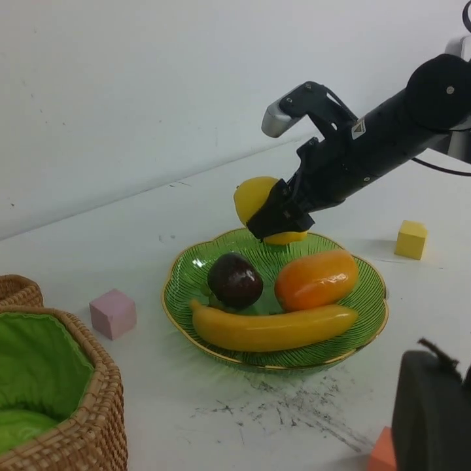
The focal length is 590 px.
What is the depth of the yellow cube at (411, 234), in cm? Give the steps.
Actual size ≈ 4.7 cm
Edge pixels: (407, 256), (415, 222)
Size in pixels = √((415 − 407)² + (256 − 222)²) = 35 px
Distance = focal length × actual size ÷ size in pixels = 590 × 4.7 ÷ 35 = 79.2 cm
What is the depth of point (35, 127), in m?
0.76
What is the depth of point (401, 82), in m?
1.25
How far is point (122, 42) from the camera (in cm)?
77.5
